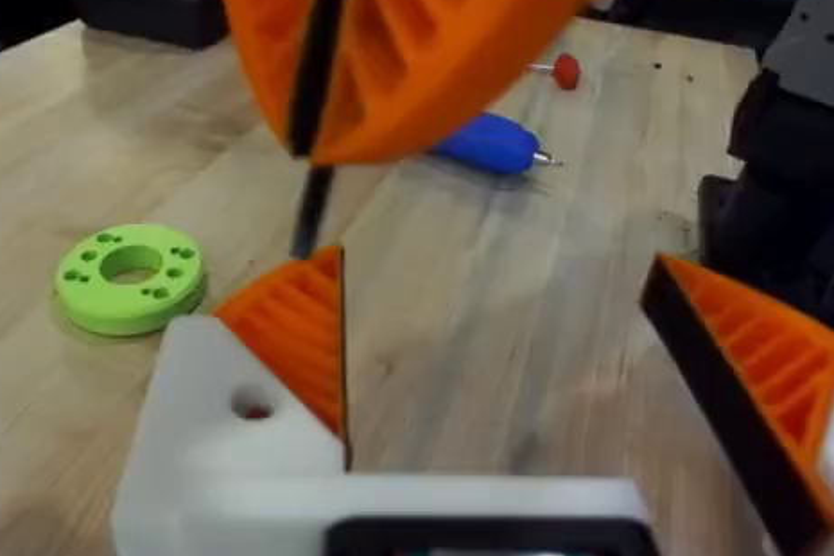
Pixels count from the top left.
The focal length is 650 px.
The lime-green disc: how wide in centimeters?
around 8.5 centimetres
Looking at this photo, what's the depth of the lime-green disc in centimeters?
around 37.8 centimetres
